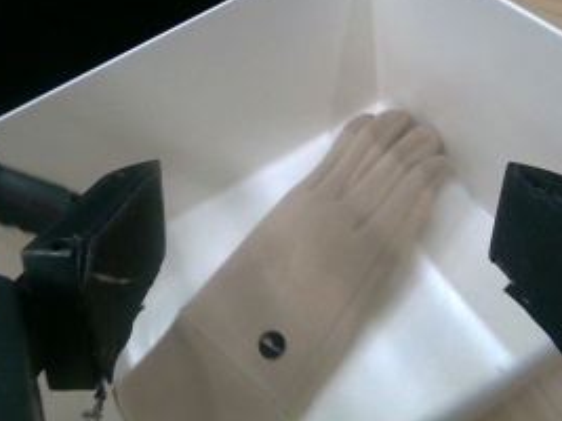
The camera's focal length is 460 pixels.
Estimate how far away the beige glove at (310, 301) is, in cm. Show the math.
Actual size ≈ 8.4 cm
Edges: (243, 243), (353, 339)
Size in pixels = sqrt((353 - 243)^2 + (339 - 243)^2) = 146 px
Distance = focal length * actual size / size in pixels = 460 * 8.4 / 146 = 26.5 cm
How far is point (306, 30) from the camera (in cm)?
28.2
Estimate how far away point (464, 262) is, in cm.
27.2
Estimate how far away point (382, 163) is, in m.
0.283
